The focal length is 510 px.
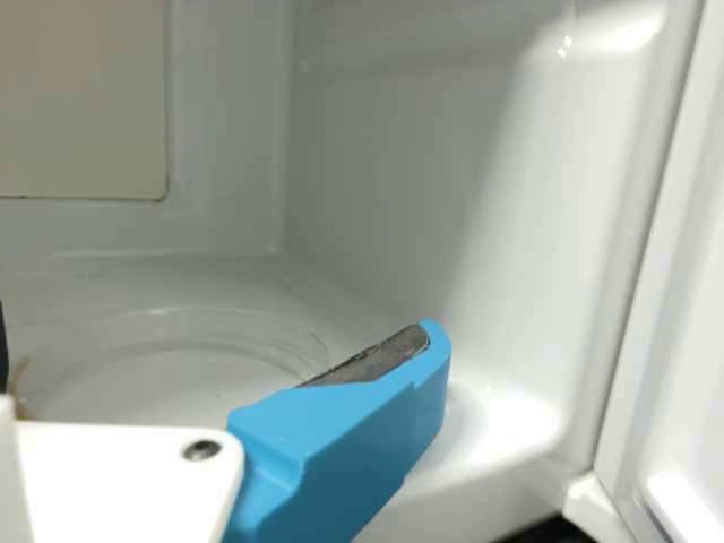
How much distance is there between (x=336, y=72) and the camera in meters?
0.29

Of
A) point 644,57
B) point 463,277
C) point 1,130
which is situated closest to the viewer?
point 644,57

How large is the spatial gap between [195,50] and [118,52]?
1.72 inches

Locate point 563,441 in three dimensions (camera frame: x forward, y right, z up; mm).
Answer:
(163, 64, -54)

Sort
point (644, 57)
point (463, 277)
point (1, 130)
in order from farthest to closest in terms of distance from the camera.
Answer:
point (1, 130) > point (463, 277) > point (644, 57)

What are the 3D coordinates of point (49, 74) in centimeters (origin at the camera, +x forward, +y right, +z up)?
(29.1, -17.8, 11.2)

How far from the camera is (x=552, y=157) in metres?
0.17

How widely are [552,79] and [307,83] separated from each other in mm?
194

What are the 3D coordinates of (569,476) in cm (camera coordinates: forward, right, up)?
(16.6, 6.7, -6.7)

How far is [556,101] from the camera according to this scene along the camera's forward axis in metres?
0.17

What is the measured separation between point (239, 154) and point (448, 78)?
0.18 metres

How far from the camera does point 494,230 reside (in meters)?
0.19

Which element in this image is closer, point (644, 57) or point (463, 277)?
point (644, 57)

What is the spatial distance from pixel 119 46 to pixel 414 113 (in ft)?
0.62

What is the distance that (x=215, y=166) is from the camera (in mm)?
343

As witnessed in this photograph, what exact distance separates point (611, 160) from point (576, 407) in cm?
7.7

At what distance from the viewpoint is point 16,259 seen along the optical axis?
0.970ft

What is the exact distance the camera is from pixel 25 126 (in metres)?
0.29

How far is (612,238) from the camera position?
15.1cm

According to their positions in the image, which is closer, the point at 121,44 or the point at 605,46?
the point at 605,46

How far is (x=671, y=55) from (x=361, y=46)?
168 millimetres

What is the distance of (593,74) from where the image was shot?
0.15m

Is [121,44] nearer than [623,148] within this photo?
No
